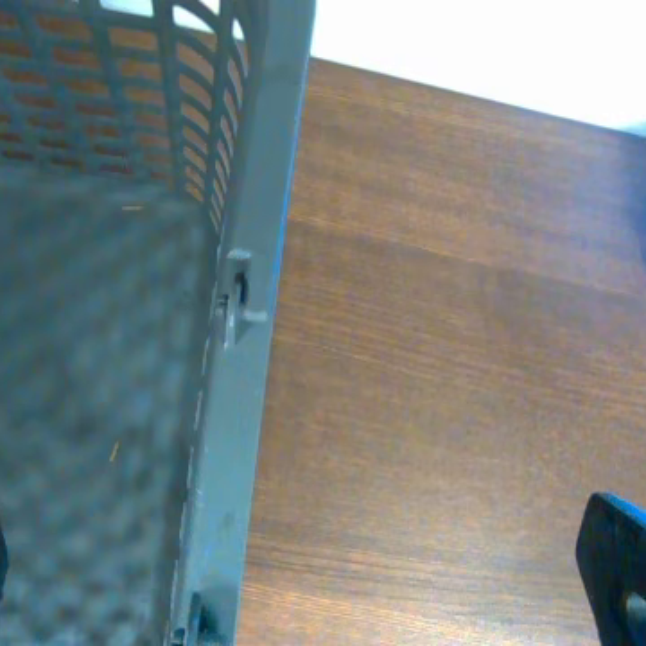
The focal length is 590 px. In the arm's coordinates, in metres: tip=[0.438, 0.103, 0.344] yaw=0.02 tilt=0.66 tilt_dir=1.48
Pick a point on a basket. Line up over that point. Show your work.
Basket: pixel (9, 160)
Spot straight below the gripper: (253, 461)
Gap right in the image ≈ -0.189 m
Gap up in the image ≈ 0.220 m
Image right, in the arm's axes = (cos(yaw), sin(yaw)) = (cos(0.02), sin(0.02)) = (1.000, 0.020)
Image up, in the arm's axes = (-sin(yaw), cos(yaw)) = (-0.020, 1.000)
Move = gap right · image right + gap up · image up = -0.189 · (1.000, 0.020) + 0.220 · (-0.020, 1.000) = (-0.193, 0.216) m
Goal = tip + move = (0.438, 0.103) + (-0.193, 0.216) = (0.245, 0.319) m
Distance to move = √((-0.193)² + 0.216²) = 0.290 m
Lined up to begin with (within 0.02 m)? 0.290 ≥ 0.02, so no
